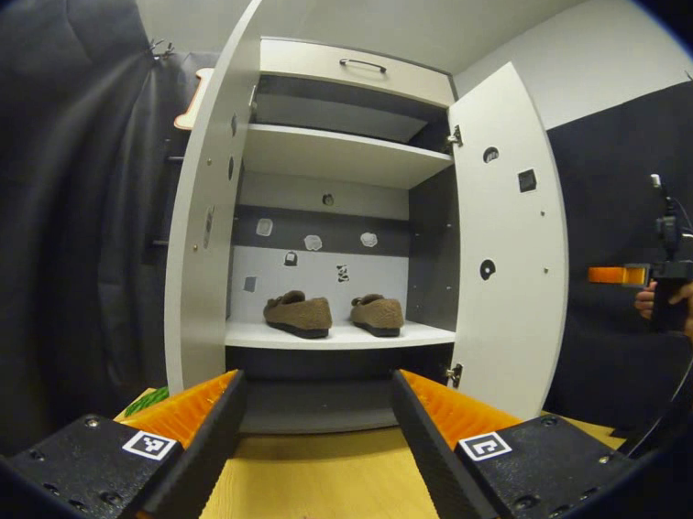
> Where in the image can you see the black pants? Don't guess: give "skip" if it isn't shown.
skip
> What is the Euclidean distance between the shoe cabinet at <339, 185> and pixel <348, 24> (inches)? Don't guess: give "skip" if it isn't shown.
60.4
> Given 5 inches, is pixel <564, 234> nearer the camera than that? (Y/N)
N
